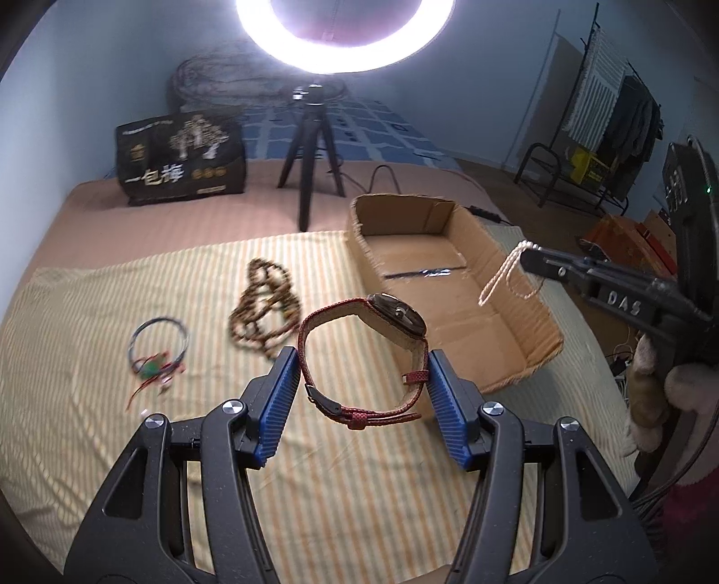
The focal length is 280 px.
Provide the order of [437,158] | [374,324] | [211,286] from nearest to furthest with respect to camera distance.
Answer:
[374,324] < [211,286] < [437,158]

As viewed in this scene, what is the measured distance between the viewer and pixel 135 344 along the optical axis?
20.8 centimetres

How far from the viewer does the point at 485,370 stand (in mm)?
256

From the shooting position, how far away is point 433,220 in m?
0.390

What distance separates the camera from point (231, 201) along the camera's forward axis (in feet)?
1.297

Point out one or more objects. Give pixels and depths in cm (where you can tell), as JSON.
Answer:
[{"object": "thin dark bangle", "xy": [155, 346]}, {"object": "long brown bead necklace", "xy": [265, 309]}, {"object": "black printed bag", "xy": [179, 157], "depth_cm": 33.4}, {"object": "wristwatch", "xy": [359, 354], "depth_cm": 25.6}, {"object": "cardboard box", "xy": [525, 314], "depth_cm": 28.0}, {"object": "bright ring light", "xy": [346, 40]}]

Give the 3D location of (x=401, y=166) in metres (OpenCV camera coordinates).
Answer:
(0.092, -0.266, 0.585)

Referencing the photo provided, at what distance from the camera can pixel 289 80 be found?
32.55 inches

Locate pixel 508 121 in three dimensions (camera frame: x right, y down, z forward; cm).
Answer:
(108.1, -118.4, 155.6)

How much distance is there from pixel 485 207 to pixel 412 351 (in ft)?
1.742

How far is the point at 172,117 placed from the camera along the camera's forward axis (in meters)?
0.288

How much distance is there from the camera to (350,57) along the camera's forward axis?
0.250m

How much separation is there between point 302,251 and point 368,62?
254mm

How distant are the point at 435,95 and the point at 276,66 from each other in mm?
1070

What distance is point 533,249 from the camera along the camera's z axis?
16.3 centimetres

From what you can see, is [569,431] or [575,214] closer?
[569,431]

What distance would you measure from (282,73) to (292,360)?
1113 millimetres

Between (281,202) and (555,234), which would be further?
(555,234)
